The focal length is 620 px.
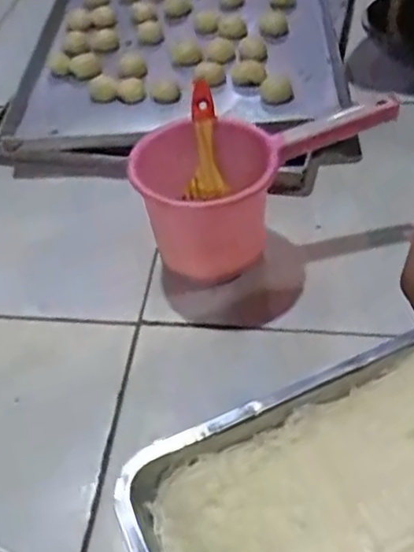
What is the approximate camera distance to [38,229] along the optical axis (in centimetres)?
71.9

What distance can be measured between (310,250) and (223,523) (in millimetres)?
313

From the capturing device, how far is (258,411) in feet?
1.638

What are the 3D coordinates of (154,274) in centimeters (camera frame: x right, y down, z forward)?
(-5.5, -0.2, 64.1)

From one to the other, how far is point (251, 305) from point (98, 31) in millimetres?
594

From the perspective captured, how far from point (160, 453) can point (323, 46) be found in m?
0.658

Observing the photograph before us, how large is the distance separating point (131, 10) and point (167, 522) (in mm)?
836

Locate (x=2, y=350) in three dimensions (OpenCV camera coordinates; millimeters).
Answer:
(-207, 76, 622)

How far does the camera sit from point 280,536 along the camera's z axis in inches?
16.36

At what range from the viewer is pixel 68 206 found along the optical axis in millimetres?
731

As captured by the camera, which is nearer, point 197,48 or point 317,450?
point 317,450

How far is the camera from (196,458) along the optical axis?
19.15 inches

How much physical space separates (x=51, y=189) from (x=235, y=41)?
36.3 cm

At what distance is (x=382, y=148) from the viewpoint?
0.885 meters

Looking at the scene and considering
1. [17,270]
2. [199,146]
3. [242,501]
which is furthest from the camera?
[17,270]

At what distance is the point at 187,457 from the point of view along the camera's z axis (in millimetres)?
485

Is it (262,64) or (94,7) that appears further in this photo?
(94,7)

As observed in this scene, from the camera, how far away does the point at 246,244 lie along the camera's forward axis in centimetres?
60.5

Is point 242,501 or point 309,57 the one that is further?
point 309,57

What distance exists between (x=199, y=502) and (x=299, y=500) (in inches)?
2.93

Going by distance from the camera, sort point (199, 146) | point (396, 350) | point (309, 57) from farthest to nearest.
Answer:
point (309, 57), point (199, 146), point (396, 350)

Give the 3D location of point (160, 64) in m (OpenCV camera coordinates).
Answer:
(-0.067, -0.306, 0.885)

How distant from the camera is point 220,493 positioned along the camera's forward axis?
45.9 cm
